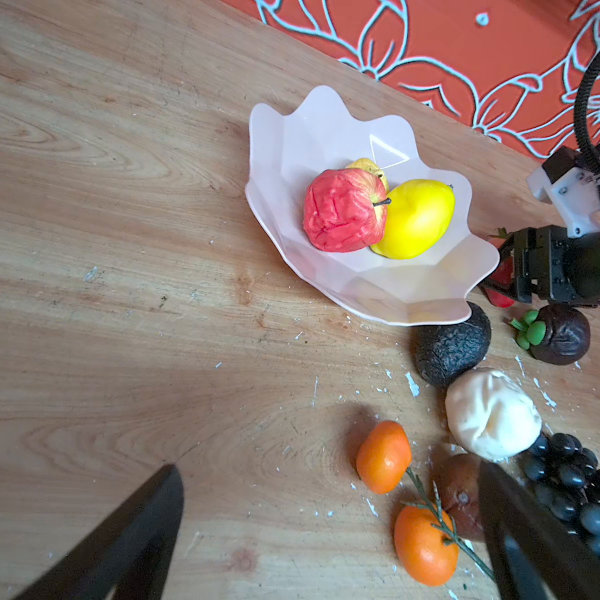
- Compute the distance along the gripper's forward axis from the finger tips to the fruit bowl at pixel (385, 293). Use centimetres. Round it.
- 21 centimetres
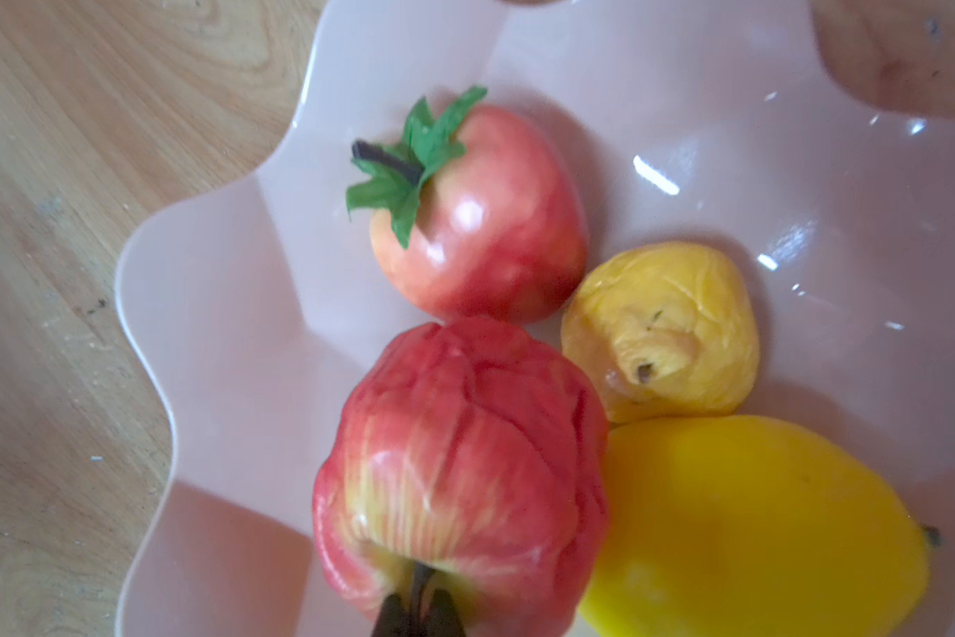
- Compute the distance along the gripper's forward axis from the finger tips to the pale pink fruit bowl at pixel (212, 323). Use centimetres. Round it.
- 7 centimetres
